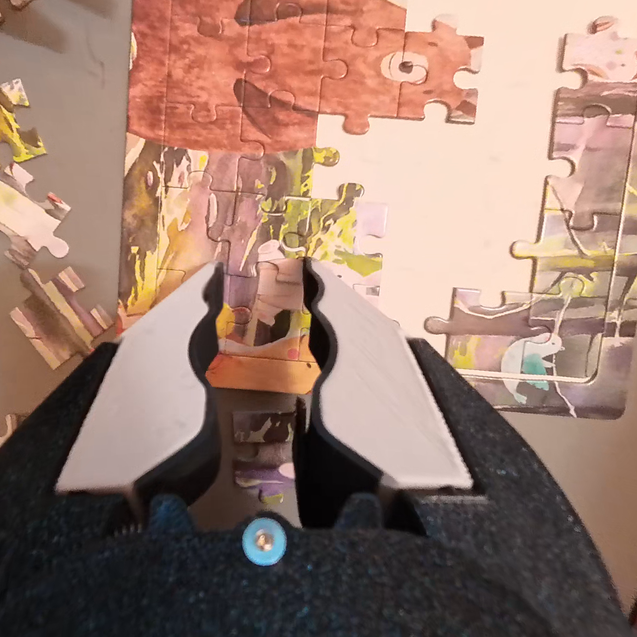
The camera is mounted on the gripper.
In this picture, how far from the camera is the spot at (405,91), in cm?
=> Around 15.3 cm.
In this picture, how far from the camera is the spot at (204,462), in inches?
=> Around 2.8 in.
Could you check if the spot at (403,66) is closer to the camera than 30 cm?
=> Yes.
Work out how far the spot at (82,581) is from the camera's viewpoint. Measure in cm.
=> Around 4.5 cm.
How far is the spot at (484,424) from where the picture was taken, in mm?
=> Around 78 mm.
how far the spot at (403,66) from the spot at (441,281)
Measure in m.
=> Around 0.088 m.
